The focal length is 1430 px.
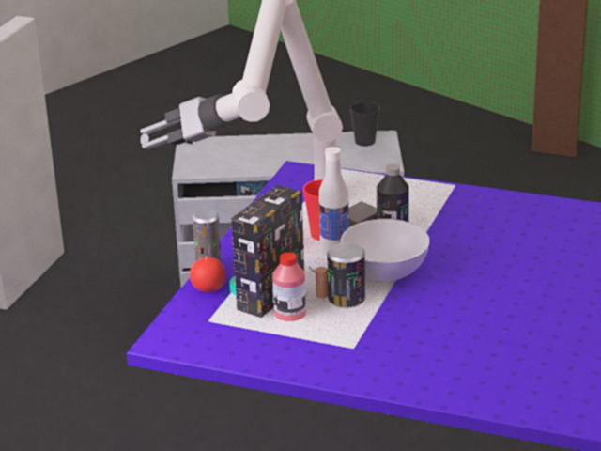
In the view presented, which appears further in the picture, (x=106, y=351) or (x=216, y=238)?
(x=106, y=351)

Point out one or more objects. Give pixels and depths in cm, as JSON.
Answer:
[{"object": "bowl", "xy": [389, 247], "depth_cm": 295.3}]

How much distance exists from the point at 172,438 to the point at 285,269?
1309 millimetres

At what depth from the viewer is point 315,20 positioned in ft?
20.389

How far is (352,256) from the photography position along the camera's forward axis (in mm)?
2747

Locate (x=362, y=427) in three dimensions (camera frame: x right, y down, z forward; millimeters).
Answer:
(167, 550, 3899)

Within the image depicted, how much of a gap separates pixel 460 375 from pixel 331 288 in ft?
1.110

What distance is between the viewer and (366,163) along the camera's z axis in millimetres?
4225

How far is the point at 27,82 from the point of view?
440.8 cm

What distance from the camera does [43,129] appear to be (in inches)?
178.87

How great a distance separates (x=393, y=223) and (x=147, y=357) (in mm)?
608

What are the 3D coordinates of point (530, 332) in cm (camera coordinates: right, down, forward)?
(43.2, 20.1, 269.7)

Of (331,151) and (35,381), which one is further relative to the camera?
(35,381)

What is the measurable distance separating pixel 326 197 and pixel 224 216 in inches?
48.83

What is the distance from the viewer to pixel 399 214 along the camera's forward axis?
299.7cm

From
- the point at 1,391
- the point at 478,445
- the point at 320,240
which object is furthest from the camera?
the point at 1,391

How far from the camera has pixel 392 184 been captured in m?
2.974

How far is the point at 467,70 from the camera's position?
571.0 cm
